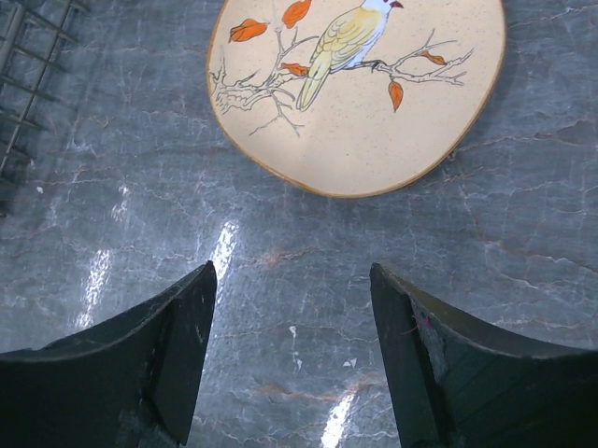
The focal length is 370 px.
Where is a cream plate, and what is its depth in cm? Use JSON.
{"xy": [348, 95], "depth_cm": 26.5}
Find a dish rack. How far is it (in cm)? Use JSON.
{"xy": [34, 35], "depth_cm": 34.5}
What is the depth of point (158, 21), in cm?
31.5
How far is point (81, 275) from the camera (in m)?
0.320
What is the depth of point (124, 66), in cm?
32.1
